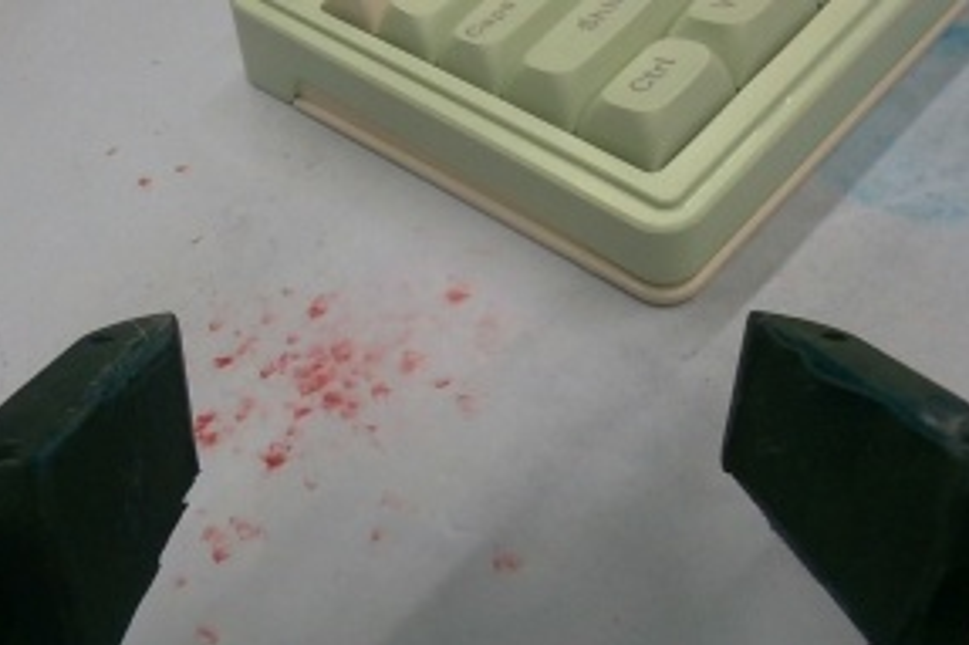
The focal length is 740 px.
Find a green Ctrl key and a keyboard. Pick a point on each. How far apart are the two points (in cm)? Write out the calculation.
Green Ctrl key: at (673, 89), depth ≈ 12.3 cm
Keyboard: at (622, 123), depth ≈ 12.5 cm
Offset across the image ≈ 0.9 cm
Depth offset = 12.5 − 12.3 = 0.2 cm
Straight-line distance = √(offset across the image² + depth offset²) = √(0.9² + 0.2²) = 0.9 cm
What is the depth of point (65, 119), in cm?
23.8
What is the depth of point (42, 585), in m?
0.07
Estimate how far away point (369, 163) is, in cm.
18.2
